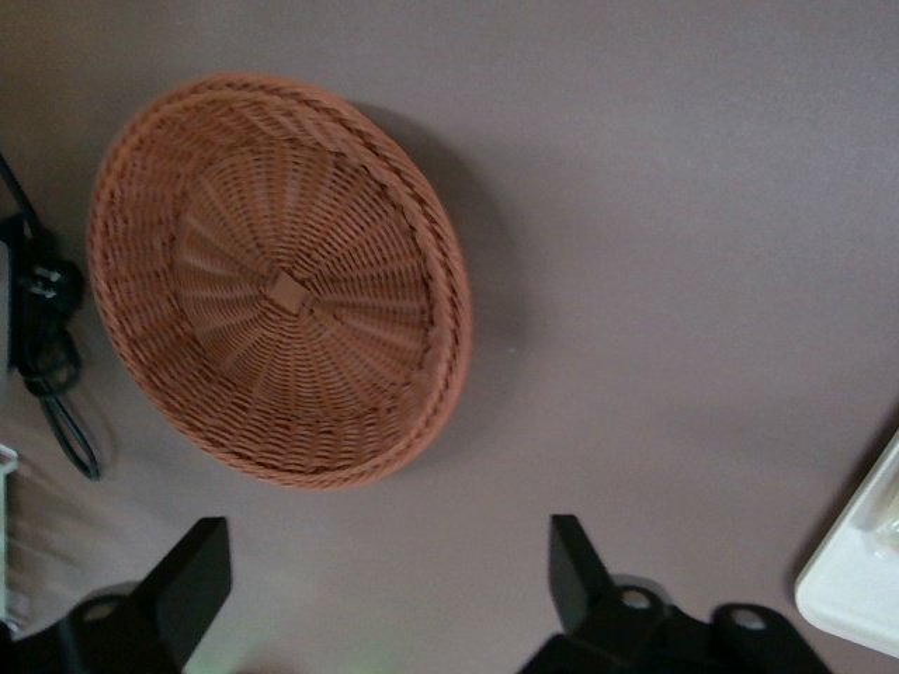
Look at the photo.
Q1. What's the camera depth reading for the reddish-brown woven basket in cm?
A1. ~40.6 centimetres.

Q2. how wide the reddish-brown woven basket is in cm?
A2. ~28.7 centimetres.

